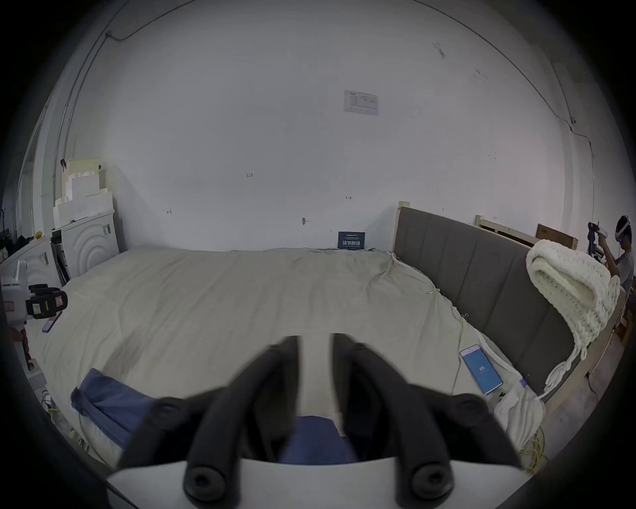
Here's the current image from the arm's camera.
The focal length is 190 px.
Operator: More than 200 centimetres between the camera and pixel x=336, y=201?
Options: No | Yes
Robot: No
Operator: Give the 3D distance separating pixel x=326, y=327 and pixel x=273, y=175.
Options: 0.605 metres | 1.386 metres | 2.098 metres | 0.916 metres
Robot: 0.916 metres
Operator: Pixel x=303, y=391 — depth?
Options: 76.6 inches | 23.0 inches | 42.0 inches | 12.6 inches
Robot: 12.6 inches
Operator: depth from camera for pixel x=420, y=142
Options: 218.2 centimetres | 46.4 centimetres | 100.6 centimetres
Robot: 100.6 centimetres
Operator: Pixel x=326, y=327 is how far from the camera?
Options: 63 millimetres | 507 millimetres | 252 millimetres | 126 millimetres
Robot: 507 millimetres
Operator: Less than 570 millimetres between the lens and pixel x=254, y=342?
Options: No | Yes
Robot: Yes
